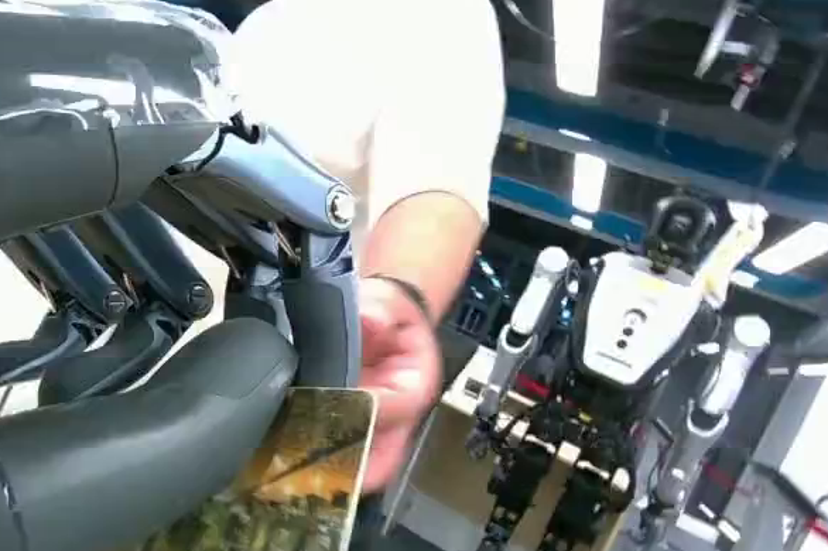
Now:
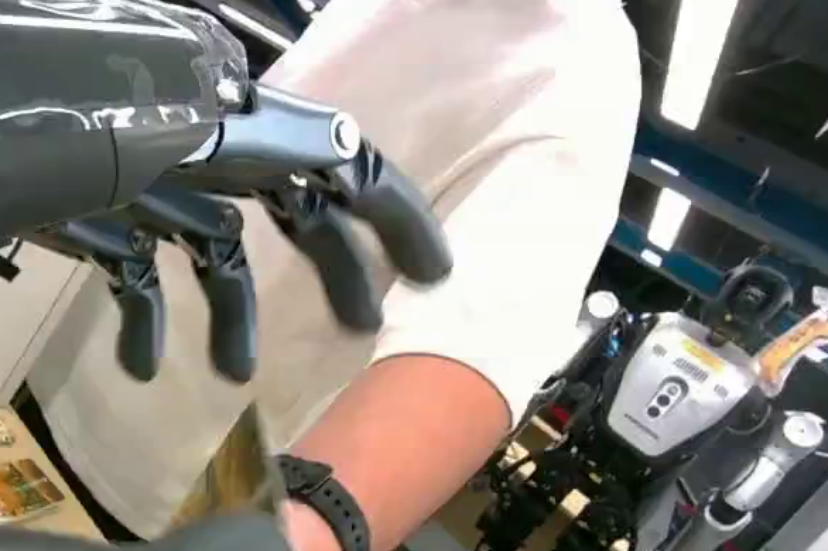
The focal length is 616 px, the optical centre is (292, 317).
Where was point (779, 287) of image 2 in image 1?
[700, 211]
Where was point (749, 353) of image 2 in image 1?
[690, 274]
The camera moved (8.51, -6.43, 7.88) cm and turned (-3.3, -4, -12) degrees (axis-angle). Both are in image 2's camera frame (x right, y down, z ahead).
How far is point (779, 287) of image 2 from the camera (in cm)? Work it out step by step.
Same point in image 1: (700, 211)
Lens distortion: small
With the camera's turn undone = (700, 211) rotated by (3.3, 4, 12) degrees = (786, 265)
Disparity in y = 265 - 287 = -22 px
Pixels from centre = 265 - 317 = -52 px
Depth = (focal length * move down - pixels from centre * move ahead) / disparity = (616 * (-6.43) - (-52) * 7.88) / (-22) = (-3960.88 - (-409.76)) / (-22) = -3551.12 / (-22) = 161.4 cm
